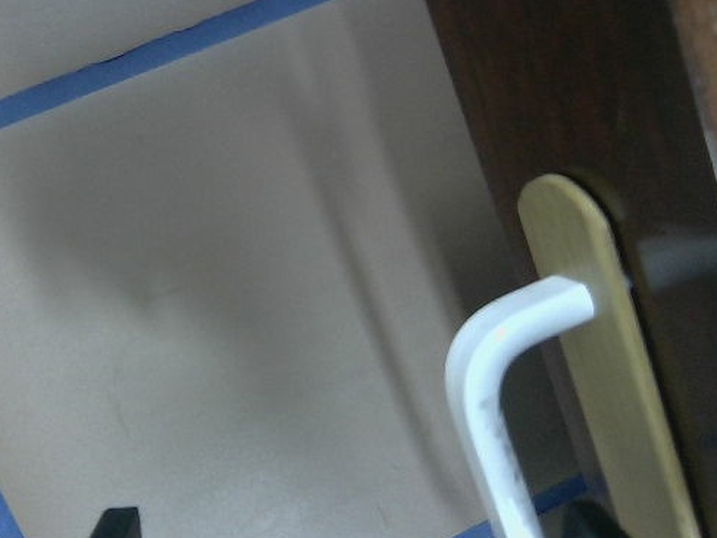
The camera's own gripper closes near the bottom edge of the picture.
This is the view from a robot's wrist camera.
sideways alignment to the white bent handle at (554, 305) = 5.1 centimetres right
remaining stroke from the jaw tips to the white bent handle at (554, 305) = 1.2 centimetres
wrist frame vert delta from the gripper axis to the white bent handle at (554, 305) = 4.9 centimetres up
